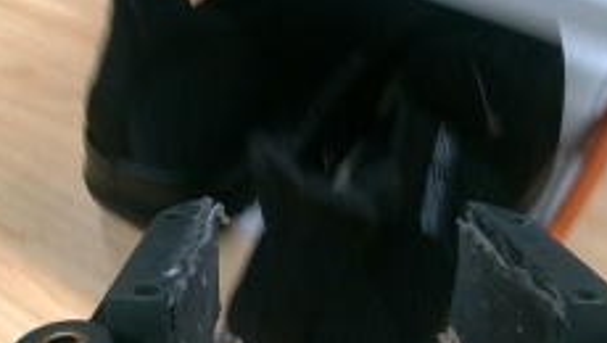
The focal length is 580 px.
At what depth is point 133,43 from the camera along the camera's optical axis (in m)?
0.211

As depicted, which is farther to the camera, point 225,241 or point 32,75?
point 32,75

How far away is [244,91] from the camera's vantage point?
24.8cm

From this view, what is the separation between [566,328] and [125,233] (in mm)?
249

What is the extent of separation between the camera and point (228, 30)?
0.229 meters

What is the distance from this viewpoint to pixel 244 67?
0.242 metres

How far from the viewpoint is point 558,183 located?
304 mm

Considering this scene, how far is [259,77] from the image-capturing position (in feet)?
0.835

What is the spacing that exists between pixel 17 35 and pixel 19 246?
17.2 centimetres

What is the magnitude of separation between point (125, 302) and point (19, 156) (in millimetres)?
283

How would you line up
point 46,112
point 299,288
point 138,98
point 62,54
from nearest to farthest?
point 299,288, point 138,98, point 46,112, point 62,54

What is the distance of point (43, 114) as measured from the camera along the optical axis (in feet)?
1.119

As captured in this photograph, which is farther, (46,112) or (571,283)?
(46,112)

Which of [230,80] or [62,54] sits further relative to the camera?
[62,54]

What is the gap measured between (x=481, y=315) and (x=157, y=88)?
0.164 meters

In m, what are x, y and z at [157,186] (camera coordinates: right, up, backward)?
(-0.063, -0.007, -0.245)

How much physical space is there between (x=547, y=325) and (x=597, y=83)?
33.3 cm

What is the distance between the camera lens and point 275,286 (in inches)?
7.98

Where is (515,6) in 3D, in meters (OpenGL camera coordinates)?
(0.048, 0.037, -0.133)

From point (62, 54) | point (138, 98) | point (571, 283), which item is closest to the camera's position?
point (571, 283)

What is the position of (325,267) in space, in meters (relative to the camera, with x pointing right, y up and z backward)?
(0.008, -0.033, -0.196)

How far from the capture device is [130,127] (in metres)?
0.233
